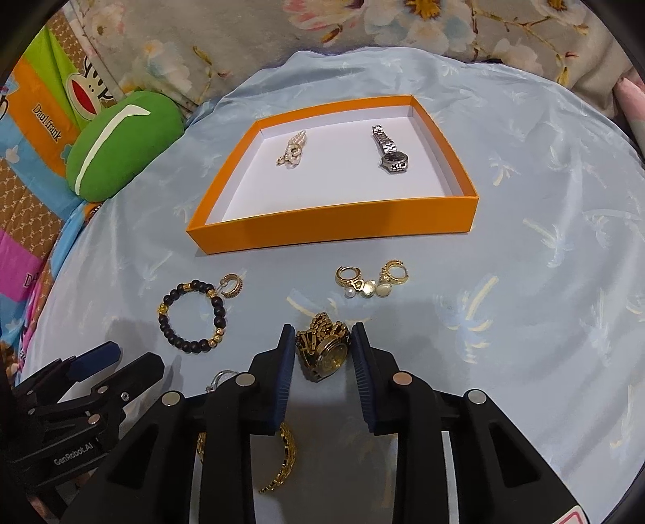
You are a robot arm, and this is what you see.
Please tell me the depth of the pale blue cloth located at x=524, y=201 as seen from the camera. In mm, please. Leave out the unit.
150
need width of the gold watch located at x=324, y=350
In mm, please. Leave out the unit.
31
Which has the larger depth value, the silver watch located at x=390, y=150 or the orange box located at x=334, y=225?
silver watch
